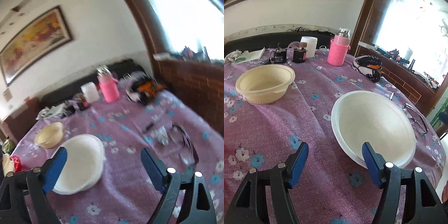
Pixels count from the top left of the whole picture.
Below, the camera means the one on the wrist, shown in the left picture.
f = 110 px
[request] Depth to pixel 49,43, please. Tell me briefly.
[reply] 1.391 m, roughly.
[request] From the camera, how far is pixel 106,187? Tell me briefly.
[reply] 0.175 m, roughly.
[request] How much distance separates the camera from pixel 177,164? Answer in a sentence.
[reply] It's 0.170 m away.
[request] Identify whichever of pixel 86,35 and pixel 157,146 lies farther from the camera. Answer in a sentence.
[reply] Pixel 86,35 is further away.
